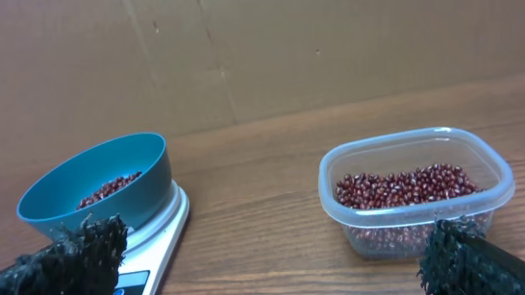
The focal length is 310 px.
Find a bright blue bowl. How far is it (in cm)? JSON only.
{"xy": [131, 154], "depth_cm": 44.6}
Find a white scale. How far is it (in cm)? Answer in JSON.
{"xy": [152, 240], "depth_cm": 35.1}
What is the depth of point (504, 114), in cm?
45.4
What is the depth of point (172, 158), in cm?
58.9
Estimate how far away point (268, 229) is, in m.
0.361
